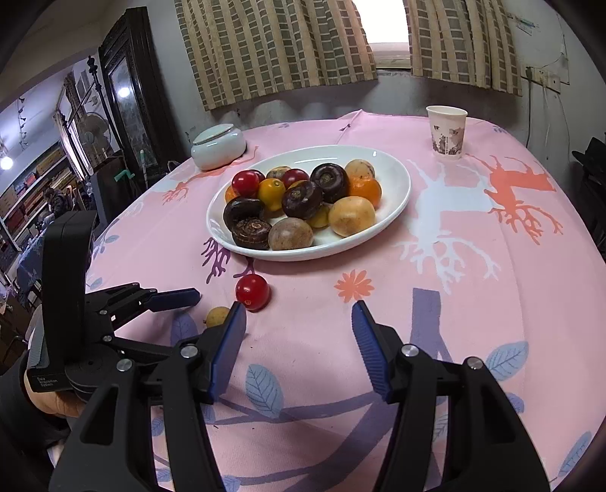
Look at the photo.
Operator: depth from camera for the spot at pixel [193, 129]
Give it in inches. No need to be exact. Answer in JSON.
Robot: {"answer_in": 50}
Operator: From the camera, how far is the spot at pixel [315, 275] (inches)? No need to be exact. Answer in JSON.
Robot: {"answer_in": 8}
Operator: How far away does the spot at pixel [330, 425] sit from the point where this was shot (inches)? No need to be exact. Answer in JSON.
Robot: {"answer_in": 4}
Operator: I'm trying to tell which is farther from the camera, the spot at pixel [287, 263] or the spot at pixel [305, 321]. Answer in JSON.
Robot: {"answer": "spot at pixel [287, 263]"}
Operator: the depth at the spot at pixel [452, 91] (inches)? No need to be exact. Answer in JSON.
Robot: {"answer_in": 25}
